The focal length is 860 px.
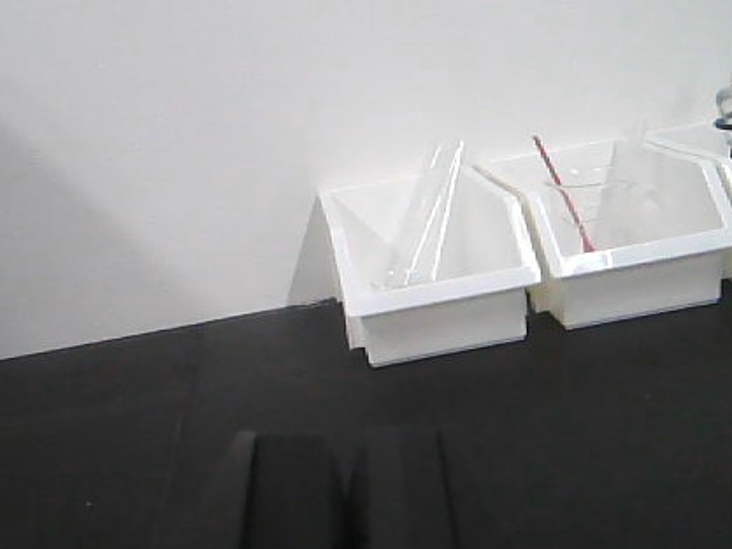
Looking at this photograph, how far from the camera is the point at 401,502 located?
0.096 meters

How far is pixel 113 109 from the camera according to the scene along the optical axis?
0.819 m

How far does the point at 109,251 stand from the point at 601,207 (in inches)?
19.39

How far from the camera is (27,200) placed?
0.831 metres

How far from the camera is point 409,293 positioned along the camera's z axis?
26.09 inches

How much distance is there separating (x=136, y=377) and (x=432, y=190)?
338 millimetres

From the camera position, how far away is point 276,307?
889mm

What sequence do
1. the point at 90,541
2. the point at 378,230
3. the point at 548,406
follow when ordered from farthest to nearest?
the point at 378,230 > the point at 548,406 > the point at 90,541

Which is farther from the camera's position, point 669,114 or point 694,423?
point 669,114

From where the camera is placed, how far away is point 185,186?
2.774ft

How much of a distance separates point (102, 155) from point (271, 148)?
6.34 inches

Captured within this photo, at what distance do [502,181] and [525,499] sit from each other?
0.382 meters

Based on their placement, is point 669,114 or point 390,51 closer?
point 390,51

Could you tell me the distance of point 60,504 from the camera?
56.3 centimetres

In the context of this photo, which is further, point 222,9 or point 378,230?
point 378,230

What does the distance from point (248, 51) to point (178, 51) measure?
65 millimetres

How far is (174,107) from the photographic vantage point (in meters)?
0.825

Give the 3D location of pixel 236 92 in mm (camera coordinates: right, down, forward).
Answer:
(-124, -175, 828)

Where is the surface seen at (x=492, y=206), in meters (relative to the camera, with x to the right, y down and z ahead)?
(0.107, -0.058, 0.736)

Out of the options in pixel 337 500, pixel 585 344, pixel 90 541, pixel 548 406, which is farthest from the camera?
pixel 585 344

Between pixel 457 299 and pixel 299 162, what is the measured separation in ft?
0.869

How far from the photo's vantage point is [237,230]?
86.4 centimetres

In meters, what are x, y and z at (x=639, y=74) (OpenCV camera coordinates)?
(0.273, -0.200, 0.875)
